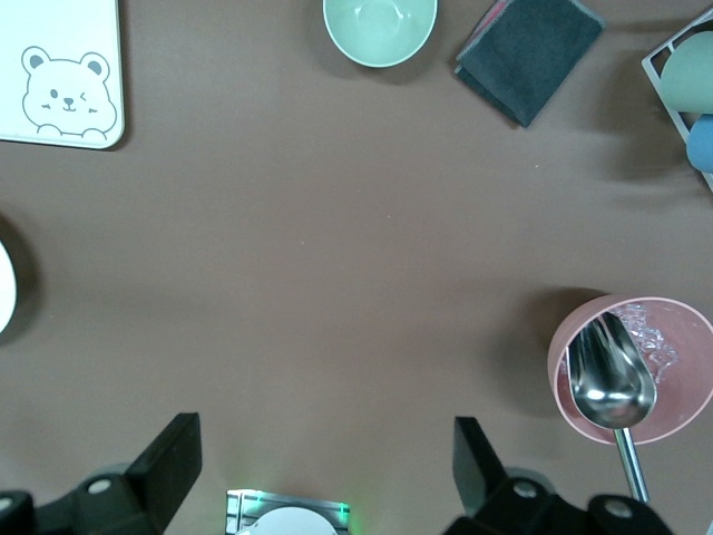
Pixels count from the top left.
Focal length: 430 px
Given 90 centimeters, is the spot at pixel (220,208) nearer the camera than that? Yes.
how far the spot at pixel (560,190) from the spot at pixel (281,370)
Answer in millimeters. Around 446 millimeters.
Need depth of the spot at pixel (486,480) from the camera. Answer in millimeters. Around 113 millimeters.
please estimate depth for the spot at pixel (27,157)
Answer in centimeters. Around 54.5 centimeters.
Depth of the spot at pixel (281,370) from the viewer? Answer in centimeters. Around 61.4 centimeters.
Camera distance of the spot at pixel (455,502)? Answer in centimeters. Around 66.4 centimeters.
